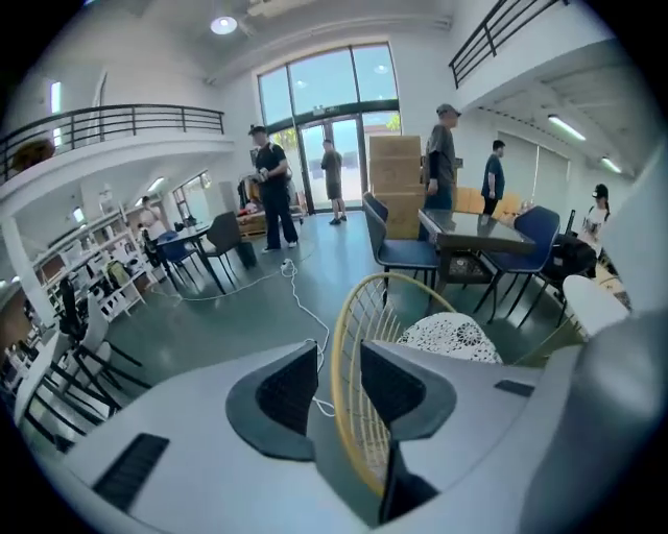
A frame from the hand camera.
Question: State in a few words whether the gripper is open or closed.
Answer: Slightly open

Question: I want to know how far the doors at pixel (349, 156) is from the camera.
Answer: 3.46 m

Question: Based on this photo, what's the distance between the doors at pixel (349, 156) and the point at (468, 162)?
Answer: 2.85 m

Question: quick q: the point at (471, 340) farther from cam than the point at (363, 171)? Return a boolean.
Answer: False

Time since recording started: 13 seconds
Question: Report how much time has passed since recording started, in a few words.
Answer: 13 seconds

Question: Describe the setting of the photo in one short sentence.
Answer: It is a bright, high-ceilinged indoor space with tables, chairs and several people.

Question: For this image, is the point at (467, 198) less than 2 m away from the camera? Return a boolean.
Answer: False

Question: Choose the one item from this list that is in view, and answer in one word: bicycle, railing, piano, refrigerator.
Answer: Railing

